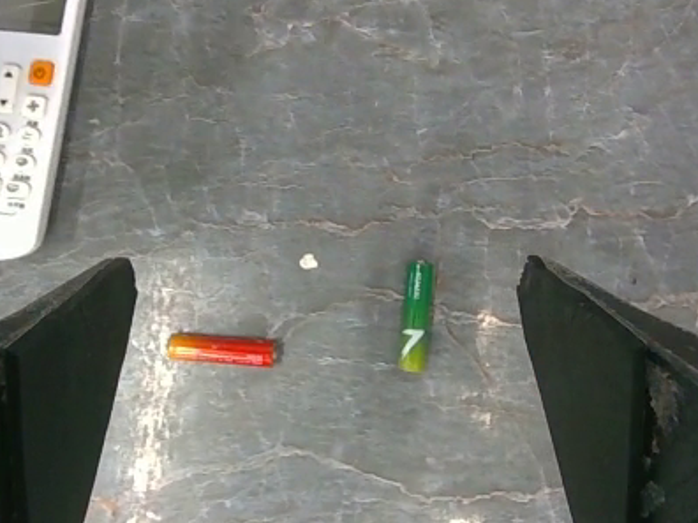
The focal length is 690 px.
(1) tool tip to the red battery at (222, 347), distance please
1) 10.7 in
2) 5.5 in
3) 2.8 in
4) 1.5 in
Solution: 2
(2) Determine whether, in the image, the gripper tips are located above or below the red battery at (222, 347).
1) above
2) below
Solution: 1
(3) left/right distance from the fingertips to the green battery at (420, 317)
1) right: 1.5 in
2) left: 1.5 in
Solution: 1
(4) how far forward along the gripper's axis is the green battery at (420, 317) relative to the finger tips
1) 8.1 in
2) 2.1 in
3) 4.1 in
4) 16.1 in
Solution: 2
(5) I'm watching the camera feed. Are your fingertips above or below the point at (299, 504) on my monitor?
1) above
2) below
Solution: 1
